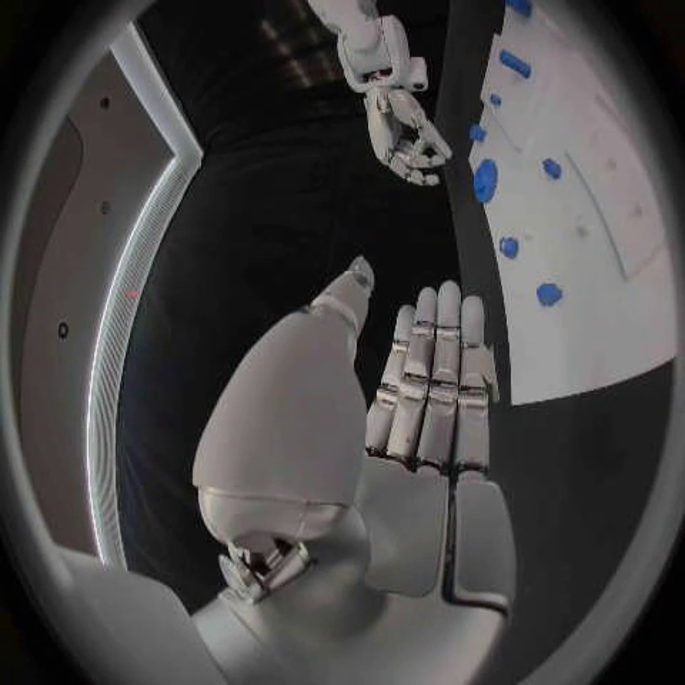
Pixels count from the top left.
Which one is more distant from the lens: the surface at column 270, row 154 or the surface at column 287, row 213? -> surface at column 270, row 154
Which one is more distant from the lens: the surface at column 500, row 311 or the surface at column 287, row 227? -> surface at column 287, row 227
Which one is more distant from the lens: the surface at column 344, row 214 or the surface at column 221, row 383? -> surface at column 344, row 214
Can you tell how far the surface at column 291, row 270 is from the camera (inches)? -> 29.3
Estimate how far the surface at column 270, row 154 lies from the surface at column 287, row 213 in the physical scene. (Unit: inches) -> 21.4
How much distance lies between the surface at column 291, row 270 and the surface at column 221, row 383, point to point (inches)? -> 17.8
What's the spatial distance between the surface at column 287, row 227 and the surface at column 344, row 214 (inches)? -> 10.3
